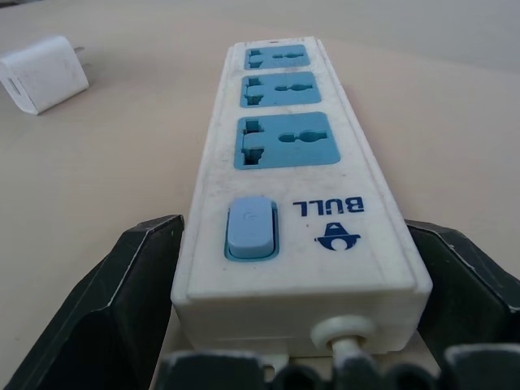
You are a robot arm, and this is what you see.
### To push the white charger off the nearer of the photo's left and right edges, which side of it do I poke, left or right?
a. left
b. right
b.

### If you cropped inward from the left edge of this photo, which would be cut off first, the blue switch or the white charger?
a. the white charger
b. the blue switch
a.

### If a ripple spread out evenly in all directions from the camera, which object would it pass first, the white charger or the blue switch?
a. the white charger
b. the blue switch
b.

